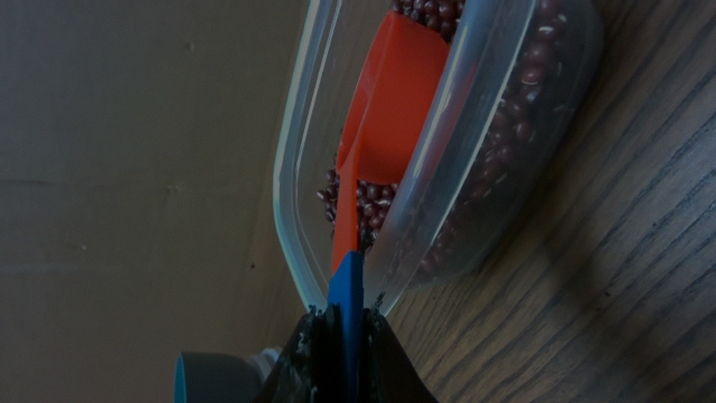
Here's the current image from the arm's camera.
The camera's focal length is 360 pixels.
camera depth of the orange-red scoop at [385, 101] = 12.5 cm.
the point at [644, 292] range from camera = 11.1 cm.
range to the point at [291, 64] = 44.6 cm.
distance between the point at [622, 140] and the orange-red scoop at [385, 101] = 7.9 cm.
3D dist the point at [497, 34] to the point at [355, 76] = 11.1 cm.
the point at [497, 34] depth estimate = 8.0 cm.
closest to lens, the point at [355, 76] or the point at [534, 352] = The point at [534, 352].
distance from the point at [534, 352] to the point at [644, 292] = 4.8 cm.
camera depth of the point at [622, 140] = 11.9 cm.
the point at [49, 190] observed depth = 42.9 cm.
